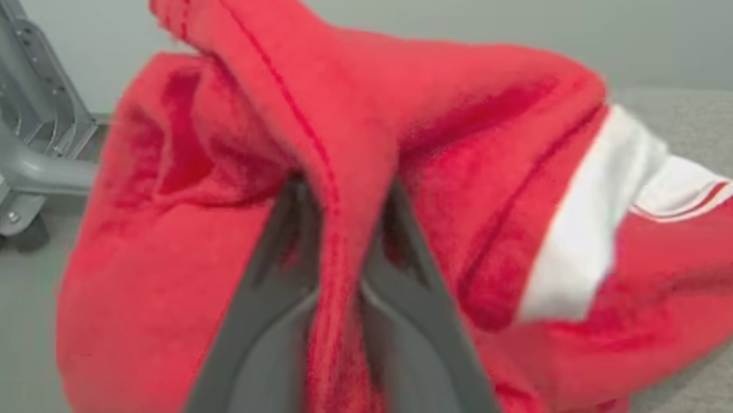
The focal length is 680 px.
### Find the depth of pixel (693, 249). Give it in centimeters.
27 centimeters.

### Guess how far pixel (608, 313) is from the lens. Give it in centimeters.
26 centimeters.

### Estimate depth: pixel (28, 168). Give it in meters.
0.81 meters.

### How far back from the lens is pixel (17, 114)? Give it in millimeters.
831 millimeters.

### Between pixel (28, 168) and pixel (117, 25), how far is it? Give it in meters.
0.21 meters.

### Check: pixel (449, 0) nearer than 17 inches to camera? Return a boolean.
False

